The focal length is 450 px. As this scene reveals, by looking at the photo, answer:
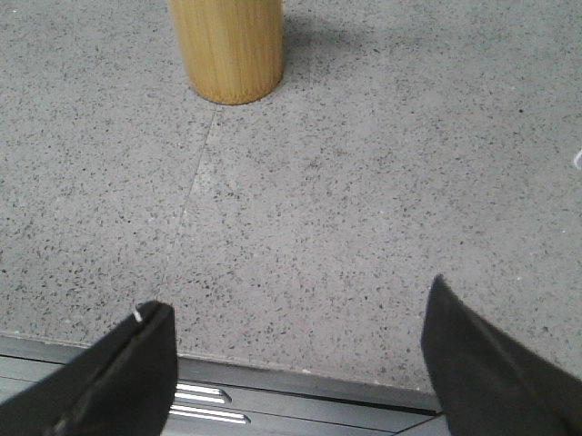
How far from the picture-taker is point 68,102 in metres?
0.36

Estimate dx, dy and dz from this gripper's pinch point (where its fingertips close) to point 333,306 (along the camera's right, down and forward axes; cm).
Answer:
(2.4, 2.8, 15.6)

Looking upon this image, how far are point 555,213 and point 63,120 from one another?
366 millimetres

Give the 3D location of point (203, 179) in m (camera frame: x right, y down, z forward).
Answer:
(-0.061, -0.020, 0.323)

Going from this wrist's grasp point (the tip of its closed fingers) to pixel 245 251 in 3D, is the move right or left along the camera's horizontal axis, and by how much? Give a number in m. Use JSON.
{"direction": "left", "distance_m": 0.031}

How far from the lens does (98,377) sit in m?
0.08

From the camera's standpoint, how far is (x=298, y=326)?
26.6 cm

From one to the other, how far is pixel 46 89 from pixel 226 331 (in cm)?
25.8

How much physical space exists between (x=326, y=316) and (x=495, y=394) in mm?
194

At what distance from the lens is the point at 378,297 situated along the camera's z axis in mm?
275

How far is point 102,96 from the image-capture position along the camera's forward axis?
36.6cm

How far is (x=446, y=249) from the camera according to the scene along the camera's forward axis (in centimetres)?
29.1

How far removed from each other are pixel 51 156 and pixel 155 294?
0.14 metres

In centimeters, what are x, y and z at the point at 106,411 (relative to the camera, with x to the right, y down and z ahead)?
(-3.2, 3.6, 7.9)

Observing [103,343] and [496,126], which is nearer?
[103,343]

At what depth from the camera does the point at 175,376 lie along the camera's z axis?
11.4 cm

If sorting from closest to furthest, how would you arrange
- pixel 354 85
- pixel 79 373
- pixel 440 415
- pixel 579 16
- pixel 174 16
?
pixel 79 373, pixel 440 415, pixel 174 16, pixel 354 85, pixel 579 16

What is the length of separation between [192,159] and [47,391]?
0.27 metres

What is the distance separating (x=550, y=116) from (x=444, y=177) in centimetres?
10.6

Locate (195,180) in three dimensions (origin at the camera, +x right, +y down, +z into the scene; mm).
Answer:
(-67, -20, 323)

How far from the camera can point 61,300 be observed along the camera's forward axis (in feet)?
0.91

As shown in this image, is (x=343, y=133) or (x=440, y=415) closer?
(x=440, y=415)

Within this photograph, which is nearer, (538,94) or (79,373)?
(79,373)

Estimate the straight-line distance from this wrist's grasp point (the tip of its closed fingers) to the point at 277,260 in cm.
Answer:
17.3

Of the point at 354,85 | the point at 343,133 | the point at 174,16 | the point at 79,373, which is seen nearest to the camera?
the point at 79,373

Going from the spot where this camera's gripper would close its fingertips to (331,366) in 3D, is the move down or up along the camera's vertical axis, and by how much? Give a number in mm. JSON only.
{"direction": "down", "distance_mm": 58}

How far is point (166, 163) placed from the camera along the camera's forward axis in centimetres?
33.0
